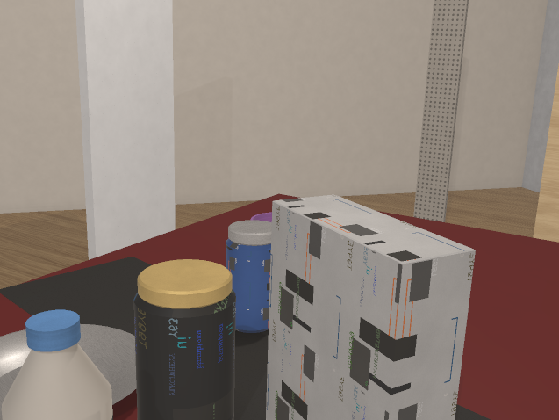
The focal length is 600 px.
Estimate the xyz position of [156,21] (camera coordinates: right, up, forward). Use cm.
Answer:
(-38.0, 58.3, 187.1)

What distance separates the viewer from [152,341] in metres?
0.48

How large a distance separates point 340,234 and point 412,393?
0.11m

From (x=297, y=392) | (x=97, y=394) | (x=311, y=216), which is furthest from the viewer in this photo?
(x=297, y=392)

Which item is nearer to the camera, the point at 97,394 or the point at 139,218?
the point at 97,394

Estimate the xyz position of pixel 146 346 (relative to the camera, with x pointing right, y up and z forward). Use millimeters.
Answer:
(-107, -110, 487)

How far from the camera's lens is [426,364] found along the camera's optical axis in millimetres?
367

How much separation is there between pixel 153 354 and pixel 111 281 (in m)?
0.42

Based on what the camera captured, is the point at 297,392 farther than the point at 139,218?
No

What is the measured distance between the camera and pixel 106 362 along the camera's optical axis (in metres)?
0.64

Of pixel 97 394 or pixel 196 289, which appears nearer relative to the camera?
pixel 97 394

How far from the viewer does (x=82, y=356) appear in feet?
1.22

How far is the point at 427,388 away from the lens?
374 millimetres

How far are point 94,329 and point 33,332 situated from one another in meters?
0.34

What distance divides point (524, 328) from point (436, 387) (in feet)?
1.45

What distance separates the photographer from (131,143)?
6.112ft

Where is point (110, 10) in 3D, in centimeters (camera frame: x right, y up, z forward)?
(-47.7, 56.1, 171.0)

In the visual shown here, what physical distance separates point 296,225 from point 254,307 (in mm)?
297

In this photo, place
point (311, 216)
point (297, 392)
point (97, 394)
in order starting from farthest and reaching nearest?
point (297, 392) > point (311, 216) > point (97, 394)

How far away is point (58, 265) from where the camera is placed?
2.68 metres

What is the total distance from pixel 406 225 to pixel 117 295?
0.53m

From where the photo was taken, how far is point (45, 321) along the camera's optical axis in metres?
0.36

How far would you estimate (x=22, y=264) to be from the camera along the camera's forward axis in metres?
2.69
